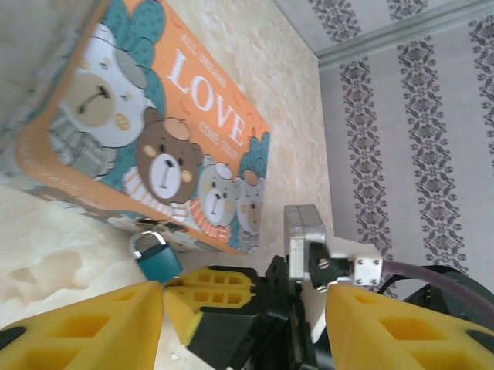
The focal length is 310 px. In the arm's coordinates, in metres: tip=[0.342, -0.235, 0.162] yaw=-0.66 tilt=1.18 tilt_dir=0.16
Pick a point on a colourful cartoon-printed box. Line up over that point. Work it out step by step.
Colourful cartoon-printed box: at (140, 131)
Going straight down, the gripper lands at: (16, 286)
Error right in the picture ≈ 0.010 m
Error up in the picture ≈ 0.080 m
Picture right, in the arm's axes = (cos(yaw), sin(yaw)) = (cos(-0.66), sin(-0.66)) = (0.790, -0.613)
Picture up, in the arm's axes = (-sin(yaw), cos(yaw)) = (0.613, 0.790)
Move = error right · picture right + error up · picture up = 0.010 · (0.790, -0.613) + 0.080 · (0.613, 0.790) = (0.057, 0.057) m
Target = tip + move = (0.342, -0.235) + (0.057, 0.057) = (0.399, -0.178) m
Distance to move = √(0.057² + 0.057²) = 0.081 m
Lined up already (within 0.02 m)? 0.081 ≥ 0.02, so no
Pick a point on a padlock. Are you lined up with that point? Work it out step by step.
Padlock: at (160, 265)
Going straight down, the gripper lands at: (16, 286)
Error right in the picture ≈ 0.067 m
Error up in the picture ≈ 0.014 m
Picture right, in the arm's axes = (cos(yaw), sin(yaw)) = (cos(-0.66), sin(-0.66)) = (0.790, -0.613)
Picture up, in the arm's axes = (-sin(yaw), cos(yaw)) = (0.613, 0.790)
Move = error right · picture right + error up · picture up = 0.067 · (0.790, -0.613) + 0.014 · (0.613, 0.790) = (0.062, -0.030) m
Target = tip + move = (0.342, -0.235) + (0.062, -0.030) = (0.404, -0.265) m
Distance to move = √(0.062² + (-0.030)²) = 0.069 m
Lined up (within 0.02 m)? 0.069 ≥ 0.02, so no
